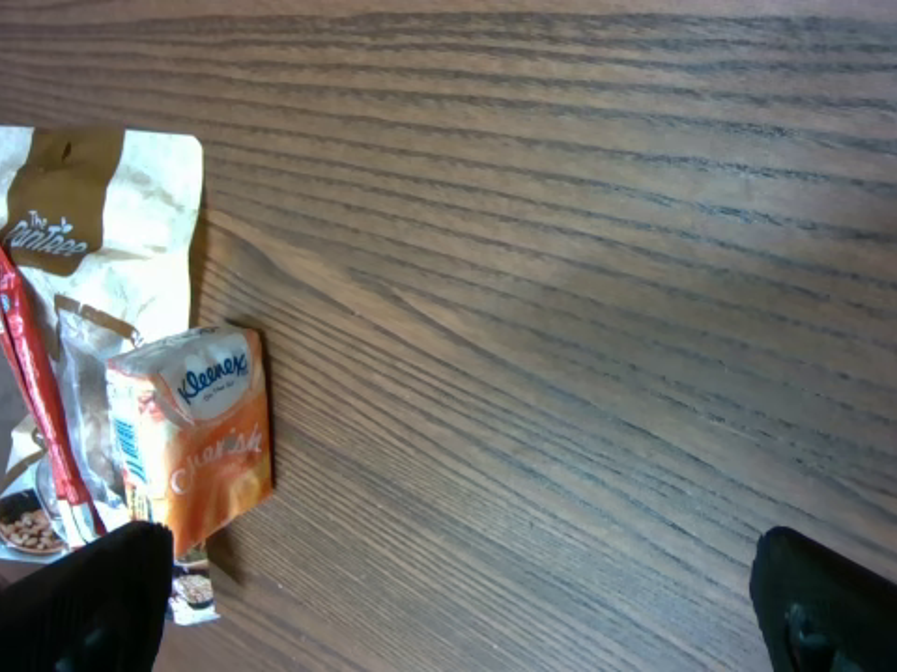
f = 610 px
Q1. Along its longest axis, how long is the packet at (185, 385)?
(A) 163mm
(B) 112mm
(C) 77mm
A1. C

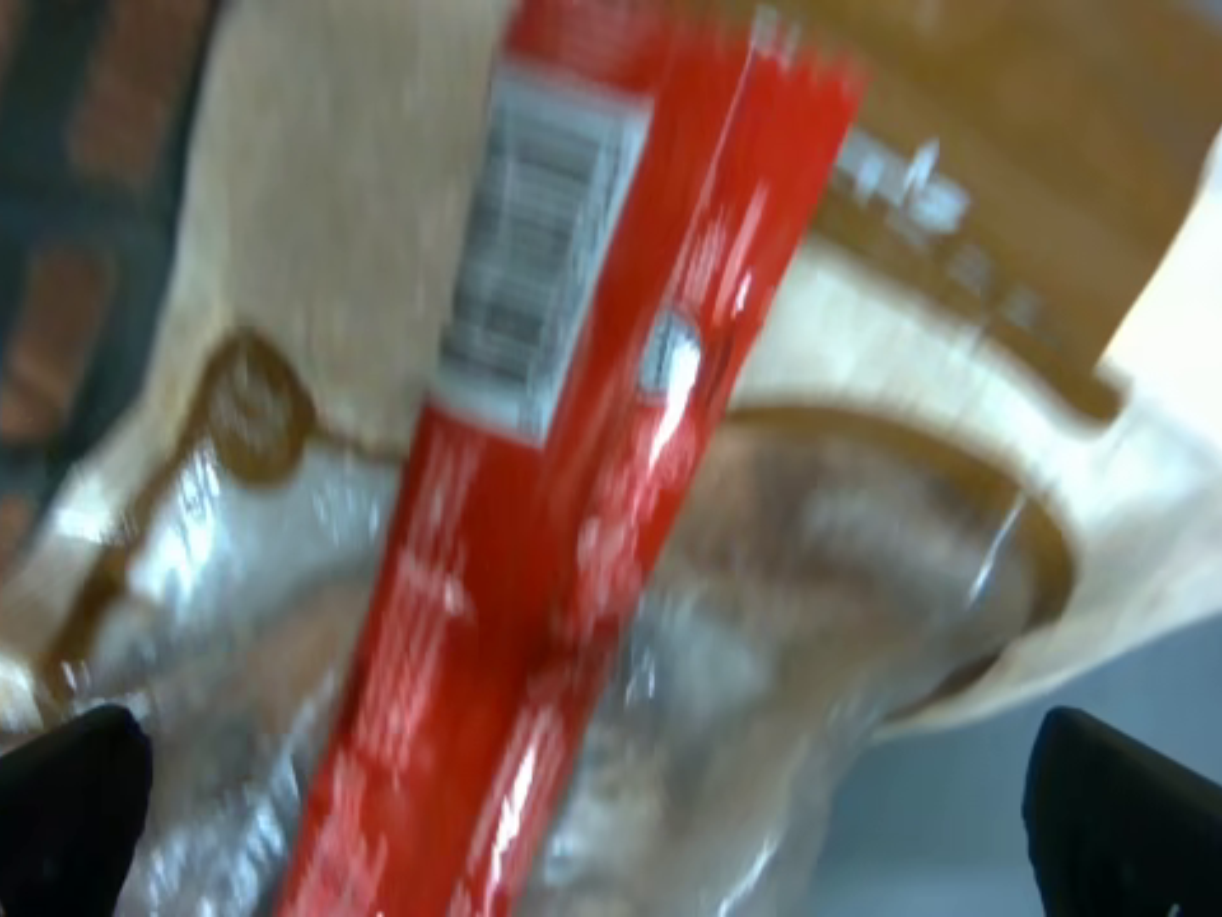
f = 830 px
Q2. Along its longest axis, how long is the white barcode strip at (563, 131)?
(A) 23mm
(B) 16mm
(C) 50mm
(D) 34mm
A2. D

